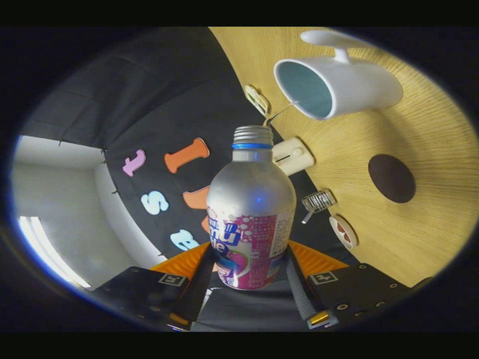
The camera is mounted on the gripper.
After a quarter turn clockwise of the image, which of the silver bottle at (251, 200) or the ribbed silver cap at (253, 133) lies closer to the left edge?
the silver bottle
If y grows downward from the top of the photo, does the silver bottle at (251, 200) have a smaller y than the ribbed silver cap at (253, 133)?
no
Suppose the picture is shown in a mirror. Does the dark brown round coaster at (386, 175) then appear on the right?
no
